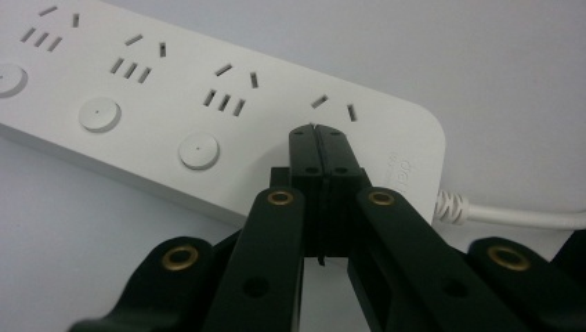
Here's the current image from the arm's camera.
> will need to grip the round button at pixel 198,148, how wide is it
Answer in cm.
~1.5 cm.
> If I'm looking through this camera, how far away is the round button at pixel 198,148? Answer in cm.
~11.3 cm.
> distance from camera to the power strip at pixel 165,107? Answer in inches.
~4.7 in.
